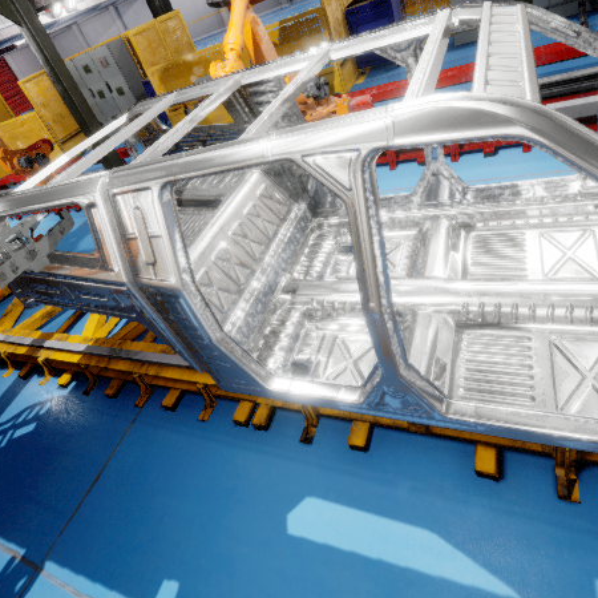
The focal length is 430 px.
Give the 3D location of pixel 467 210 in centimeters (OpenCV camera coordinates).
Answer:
(119, -65, 313)

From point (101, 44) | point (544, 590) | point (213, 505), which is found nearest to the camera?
point (544, 590)

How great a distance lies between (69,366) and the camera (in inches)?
153

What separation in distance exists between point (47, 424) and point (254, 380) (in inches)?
91.6

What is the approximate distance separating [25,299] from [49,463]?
1.36 metres

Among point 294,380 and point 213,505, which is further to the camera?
point 213,505

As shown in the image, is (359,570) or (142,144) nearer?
(359,570)

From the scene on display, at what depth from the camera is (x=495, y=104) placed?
4.12 ft

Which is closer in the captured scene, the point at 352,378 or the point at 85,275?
the point at 85,275

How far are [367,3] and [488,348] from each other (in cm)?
701

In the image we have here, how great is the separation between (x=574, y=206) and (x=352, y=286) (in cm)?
149

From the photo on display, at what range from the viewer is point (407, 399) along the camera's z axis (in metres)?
1.94

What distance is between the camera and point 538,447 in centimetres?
227

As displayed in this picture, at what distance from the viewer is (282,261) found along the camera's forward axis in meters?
3.22

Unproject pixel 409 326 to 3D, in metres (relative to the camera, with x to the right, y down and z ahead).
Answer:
(0.64, 0.14, 2.61)

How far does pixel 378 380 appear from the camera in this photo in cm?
193

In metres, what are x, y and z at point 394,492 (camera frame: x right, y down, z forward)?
(0.47, 0.98, 2.39)

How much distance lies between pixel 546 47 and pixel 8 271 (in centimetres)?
541

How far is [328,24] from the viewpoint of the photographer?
661 centimetres

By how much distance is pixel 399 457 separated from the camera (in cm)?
251

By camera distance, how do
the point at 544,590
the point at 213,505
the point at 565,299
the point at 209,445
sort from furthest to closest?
the point at 209,445 → the point at 213,505 → the point at 565,299 → the point at 544,590

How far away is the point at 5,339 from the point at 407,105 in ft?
15.1

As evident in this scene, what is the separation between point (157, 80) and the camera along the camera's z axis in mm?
8260
